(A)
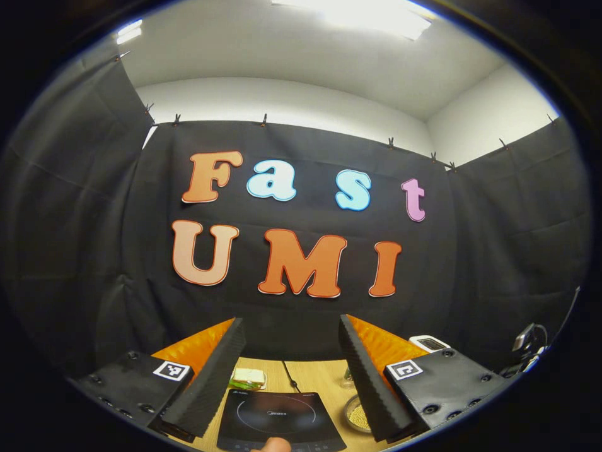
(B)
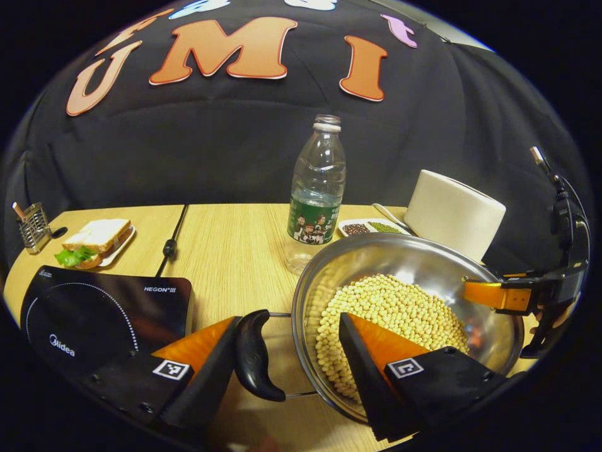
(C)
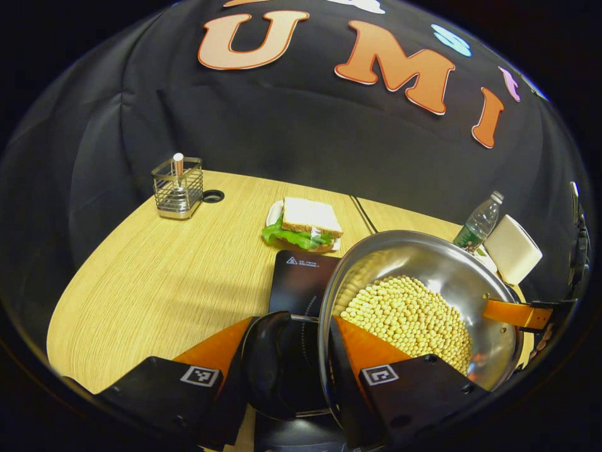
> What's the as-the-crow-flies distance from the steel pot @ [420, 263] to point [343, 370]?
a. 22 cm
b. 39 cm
a
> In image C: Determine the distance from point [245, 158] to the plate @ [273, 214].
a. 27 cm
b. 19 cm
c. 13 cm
a
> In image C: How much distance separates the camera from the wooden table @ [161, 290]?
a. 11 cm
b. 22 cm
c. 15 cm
b
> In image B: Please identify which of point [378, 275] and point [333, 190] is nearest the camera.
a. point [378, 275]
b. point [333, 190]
b
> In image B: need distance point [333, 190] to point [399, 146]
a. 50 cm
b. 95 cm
a
